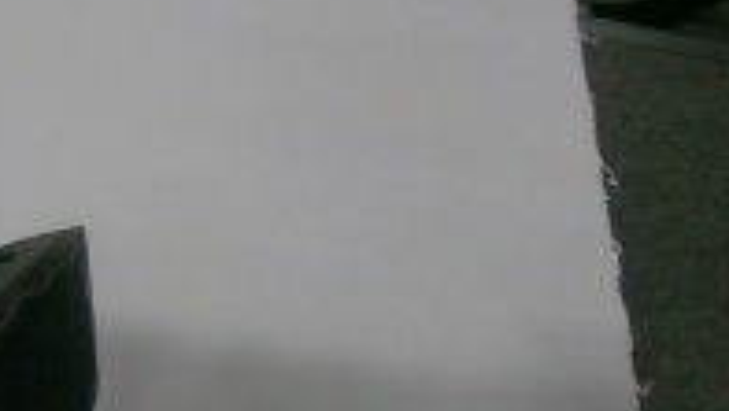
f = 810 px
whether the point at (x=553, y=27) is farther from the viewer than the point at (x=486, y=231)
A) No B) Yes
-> B)
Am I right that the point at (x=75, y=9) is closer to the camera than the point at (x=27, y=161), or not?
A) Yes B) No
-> B)
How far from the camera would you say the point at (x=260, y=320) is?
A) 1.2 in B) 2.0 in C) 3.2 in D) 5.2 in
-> D)
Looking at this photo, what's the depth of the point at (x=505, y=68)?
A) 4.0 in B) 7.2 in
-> B)
